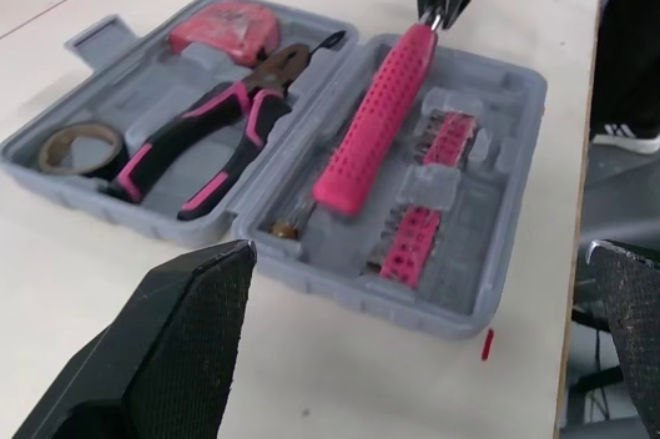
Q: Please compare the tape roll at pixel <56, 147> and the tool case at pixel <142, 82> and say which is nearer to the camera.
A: The tape roll.
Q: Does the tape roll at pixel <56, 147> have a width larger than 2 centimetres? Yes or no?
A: Yes.
